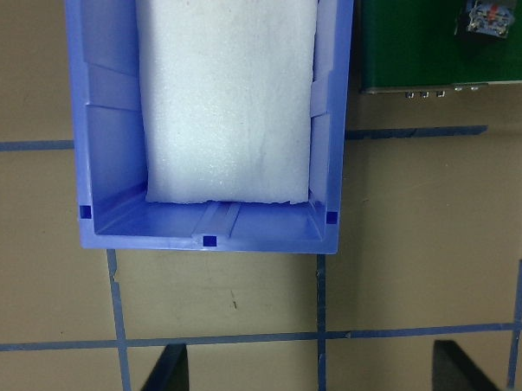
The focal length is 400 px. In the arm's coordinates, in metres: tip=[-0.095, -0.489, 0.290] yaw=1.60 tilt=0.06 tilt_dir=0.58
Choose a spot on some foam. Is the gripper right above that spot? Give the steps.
Foam: at (226, 73)
Going straight down, the gripper lands at: (287, 250)
Error right in the picture: about -0.050 m
Error up in the picture: about 0.150 m
Picture right, in the arm's axes = (cos(yaw), sin(yaw)) = (cos(1.60), sin(1.60)) = (-0.029, 1.000)
Picture up, in the arm's axes = (-sin(yaw), cos(yaw)) = (-1.000, -0.029)
Move = error right * picture right + error up * picture up = -0.050 * (-0.029, 1.000) + 0.150 * (-1.000, -0.029) = (-0.149, -0.054) m
New position = tip + move = (-0.095, -0.489) + (-0.149, -0.054) = (-0.244, -0.543) m
Distance to move = sqrt((-0.149)^2 + (-0.054)^2) = 0.158 m
Lined up (within 0.02 m)? 0.158 >= 0.02, so no
